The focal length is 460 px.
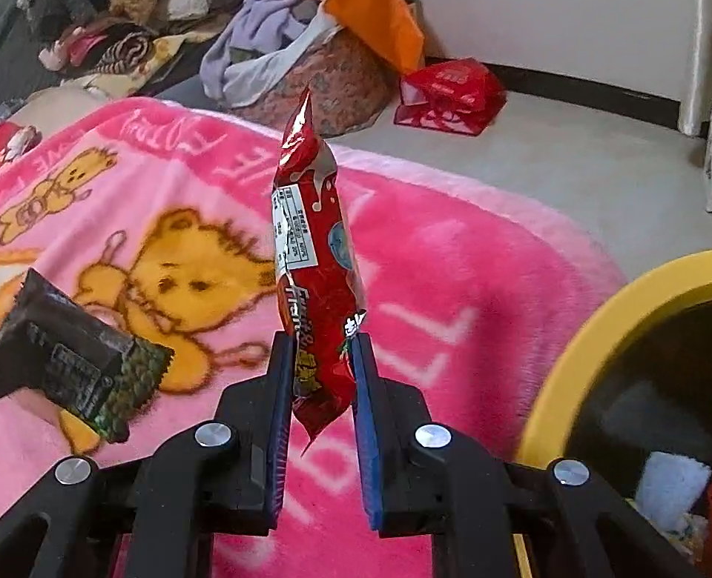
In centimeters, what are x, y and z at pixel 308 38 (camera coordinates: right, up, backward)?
(-13.8, 75.9, -123.3)

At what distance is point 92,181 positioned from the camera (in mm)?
492

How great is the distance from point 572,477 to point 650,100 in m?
1.465

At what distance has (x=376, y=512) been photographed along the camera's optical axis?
0.232ft

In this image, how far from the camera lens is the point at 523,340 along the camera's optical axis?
22.5 cm

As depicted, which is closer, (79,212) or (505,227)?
(505,227)

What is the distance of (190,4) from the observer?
4.458 ft

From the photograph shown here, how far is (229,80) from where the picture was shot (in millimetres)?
1332

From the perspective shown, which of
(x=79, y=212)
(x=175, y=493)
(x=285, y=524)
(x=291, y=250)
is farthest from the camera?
(x=79, y=212)

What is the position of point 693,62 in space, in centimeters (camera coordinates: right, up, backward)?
(79.6, 48.2, -73.4)

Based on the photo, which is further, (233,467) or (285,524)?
(285,524)

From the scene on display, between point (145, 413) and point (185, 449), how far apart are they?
199mm

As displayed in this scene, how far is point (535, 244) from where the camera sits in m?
0.266

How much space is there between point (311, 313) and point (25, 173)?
30.70 inches

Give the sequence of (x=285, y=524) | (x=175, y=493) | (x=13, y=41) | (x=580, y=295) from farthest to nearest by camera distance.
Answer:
(x=13, y=41), (x=580, y=295), (x=285, y=524), (x=175, y=493)

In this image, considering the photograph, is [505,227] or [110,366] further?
[505,227]

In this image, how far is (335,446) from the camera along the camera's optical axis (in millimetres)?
208

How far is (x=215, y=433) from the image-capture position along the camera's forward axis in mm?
79

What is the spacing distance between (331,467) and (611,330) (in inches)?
5.63

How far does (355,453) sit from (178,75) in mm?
1654

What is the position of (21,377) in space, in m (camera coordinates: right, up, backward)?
(-0.124, -0.038, -0.136)

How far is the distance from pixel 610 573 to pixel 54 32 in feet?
6.109

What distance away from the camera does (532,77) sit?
134.7 cm
